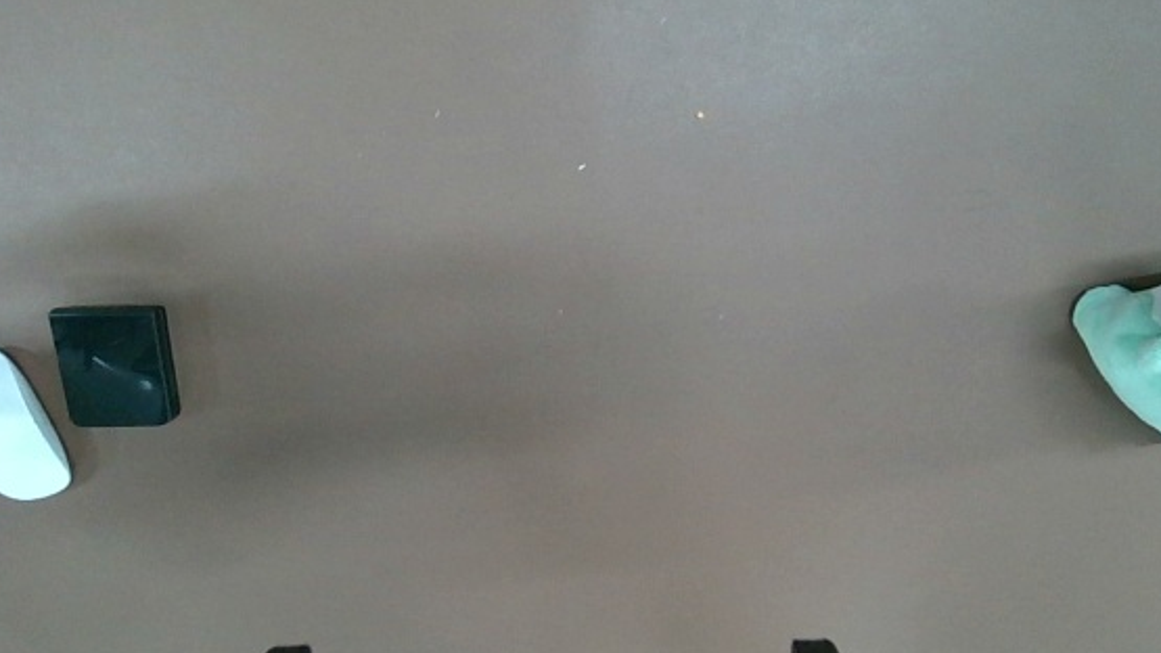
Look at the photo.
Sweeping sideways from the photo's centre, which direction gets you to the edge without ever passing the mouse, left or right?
Right
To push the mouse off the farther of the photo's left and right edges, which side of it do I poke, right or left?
Left
